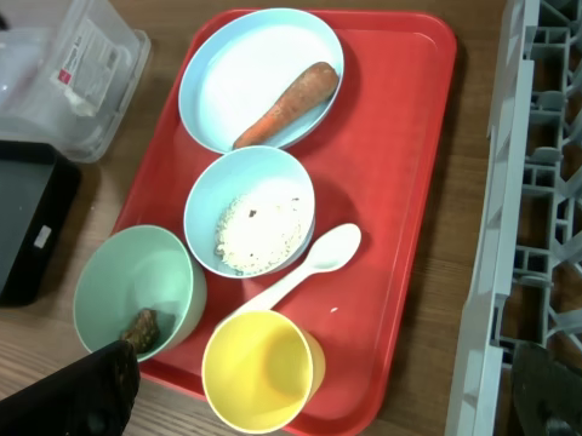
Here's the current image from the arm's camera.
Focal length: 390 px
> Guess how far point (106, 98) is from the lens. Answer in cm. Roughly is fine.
~47cm
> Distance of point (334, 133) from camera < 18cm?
no
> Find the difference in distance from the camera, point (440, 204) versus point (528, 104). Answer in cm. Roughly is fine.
~10cm
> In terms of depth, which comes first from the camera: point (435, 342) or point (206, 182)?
point (435, 342)
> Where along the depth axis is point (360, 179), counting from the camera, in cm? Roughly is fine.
~37cm
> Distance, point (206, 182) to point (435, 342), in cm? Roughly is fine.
~24cm
